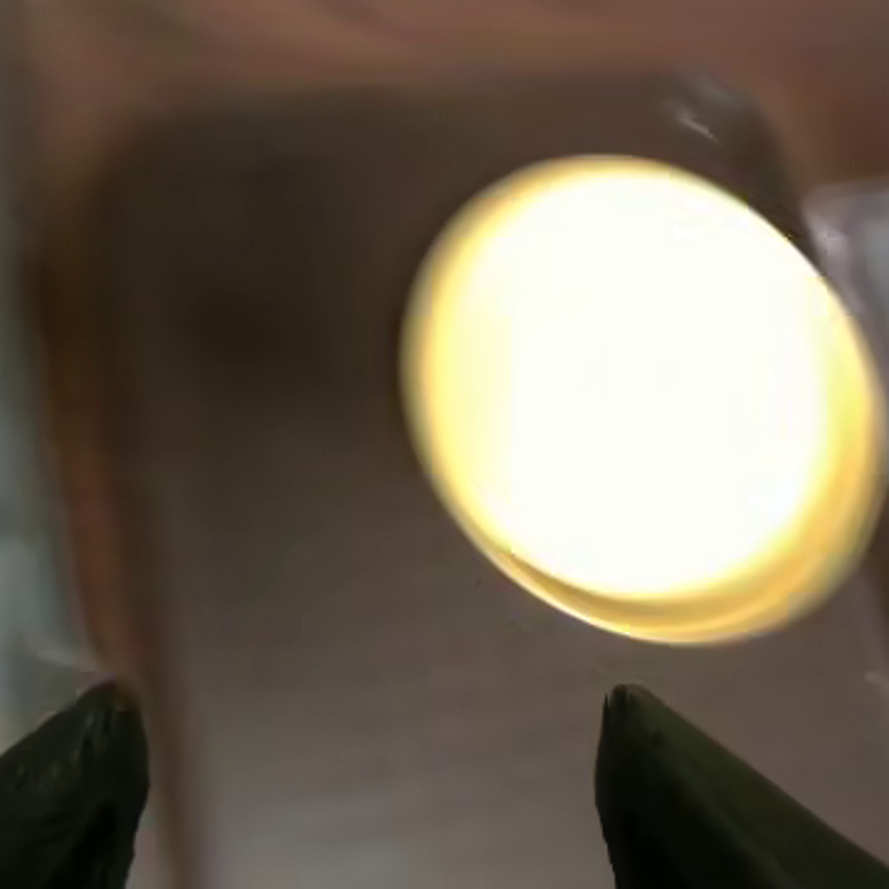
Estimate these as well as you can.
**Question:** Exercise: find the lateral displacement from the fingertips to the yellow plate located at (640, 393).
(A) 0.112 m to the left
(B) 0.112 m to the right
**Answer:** B

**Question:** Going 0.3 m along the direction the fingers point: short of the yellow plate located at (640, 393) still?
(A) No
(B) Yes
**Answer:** A

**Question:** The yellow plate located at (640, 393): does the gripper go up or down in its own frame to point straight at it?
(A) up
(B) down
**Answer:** B

